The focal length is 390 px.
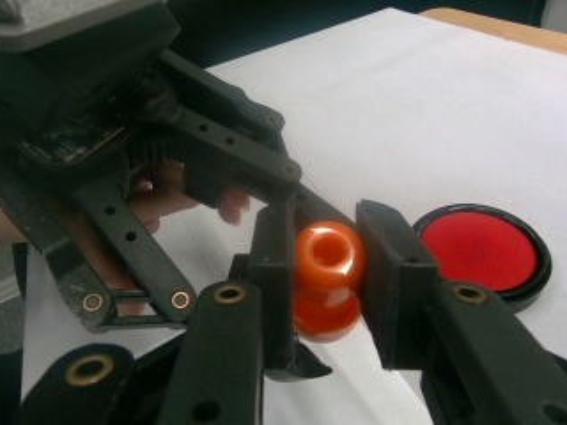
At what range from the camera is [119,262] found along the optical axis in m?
0.116

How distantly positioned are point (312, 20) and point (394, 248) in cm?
58.3

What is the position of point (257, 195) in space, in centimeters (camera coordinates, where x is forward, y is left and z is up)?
(14.1, 0.9, 0.6)

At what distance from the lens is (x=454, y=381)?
6.0 cm

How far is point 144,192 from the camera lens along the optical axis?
0.172 m

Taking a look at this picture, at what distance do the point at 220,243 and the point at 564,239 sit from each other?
20.0 centimetres

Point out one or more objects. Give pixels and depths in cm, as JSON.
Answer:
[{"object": "orange stamp", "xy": [325, 275], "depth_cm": 8.4}]

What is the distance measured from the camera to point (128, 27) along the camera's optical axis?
3.69 inches

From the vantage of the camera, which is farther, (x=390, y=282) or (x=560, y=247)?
(x=560, y=247)

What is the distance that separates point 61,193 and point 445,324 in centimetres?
10.8

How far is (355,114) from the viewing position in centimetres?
34.3

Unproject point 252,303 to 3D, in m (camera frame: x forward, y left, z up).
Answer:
(0.063, 0.005, -0.015)

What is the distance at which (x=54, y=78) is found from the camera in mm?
83

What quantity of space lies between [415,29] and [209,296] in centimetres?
50.4

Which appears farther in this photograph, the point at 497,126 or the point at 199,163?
the point at 497,126

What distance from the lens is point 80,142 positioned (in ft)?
0.366

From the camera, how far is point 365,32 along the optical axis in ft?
1.587

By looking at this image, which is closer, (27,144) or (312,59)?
(27,144)
